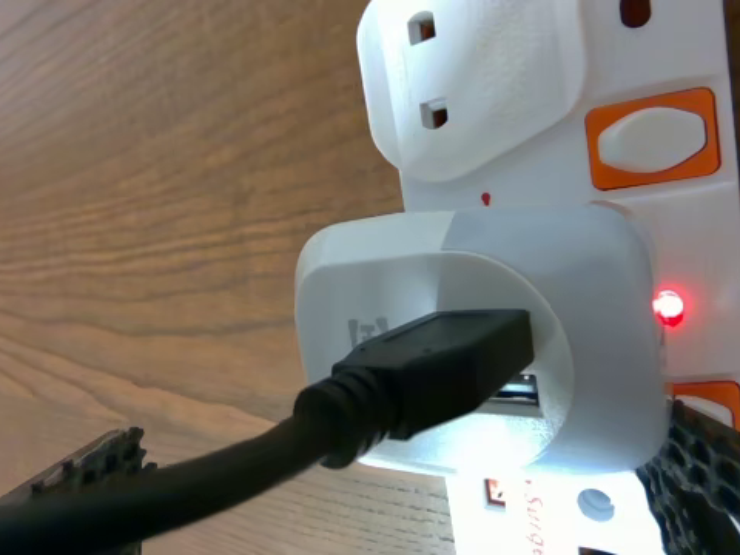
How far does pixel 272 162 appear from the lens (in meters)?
0.173

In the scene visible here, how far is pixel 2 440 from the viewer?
0.370 meters

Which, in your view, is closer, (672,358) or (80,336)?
(672,358)

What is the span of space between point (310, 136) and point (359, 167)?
0.022m

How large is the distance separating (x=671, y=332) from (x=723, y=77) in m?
0.047

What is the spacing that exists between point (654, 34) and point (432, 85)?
0.135 feet

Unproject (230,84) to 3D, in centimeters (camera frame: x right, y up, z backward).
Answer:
(-4.9, 6.9, -17.7)

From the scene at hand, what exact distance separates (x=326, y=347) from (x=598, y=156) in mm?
63

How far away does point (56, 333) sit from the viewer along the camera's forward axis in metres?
0.289

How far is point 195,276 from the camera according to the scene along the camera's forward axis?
0.680 ft

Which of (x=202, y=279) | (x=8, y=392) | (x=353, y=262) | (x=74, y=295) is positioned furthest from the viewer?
(x=8, y=392)

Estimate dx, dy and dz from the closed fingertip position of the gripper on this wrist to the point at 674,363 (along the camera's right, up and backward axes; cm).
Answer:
(5.8, 1.8, 0.0)

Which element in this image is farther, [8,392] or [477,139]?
[8,392]

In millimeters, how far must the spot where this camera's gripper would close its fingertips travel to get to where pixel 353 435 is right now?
51

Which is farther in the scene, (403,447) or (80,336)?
(80,336)

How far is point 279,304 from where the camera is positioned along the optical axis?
0.183 meters

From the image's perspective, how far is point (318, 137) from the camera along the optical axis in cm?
16.0

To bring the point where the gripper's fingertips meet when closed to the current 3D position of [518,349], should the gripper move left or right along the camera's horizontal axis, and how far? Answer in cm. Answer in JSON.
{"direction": "right", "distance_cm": 2.0}

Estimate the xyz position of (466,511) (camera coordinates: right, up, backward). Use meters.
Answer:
(0.024, -0.058, -0.123)

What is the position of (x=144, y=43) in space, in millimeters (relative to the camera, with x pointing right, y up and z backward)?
(-91, 94, -200)

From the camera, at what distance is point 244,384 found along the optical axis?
201 millimetres

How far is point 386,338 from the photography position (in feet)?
0.209

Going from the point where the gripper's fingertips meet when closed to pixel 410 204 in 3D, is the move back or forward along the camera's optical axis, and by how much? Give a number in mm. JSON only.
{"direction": "forward", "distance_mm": 21}

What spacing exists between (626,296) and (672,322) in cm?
3.1

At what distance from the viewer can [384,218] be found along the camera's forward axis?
92 millimetres

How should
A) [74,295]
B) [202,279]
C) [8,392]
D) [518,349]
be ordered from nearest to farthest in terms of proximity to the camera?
[518,349] → [202,279] → [74,295] → [8,392]

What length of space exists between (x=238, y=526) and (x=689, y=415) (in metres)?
0.198
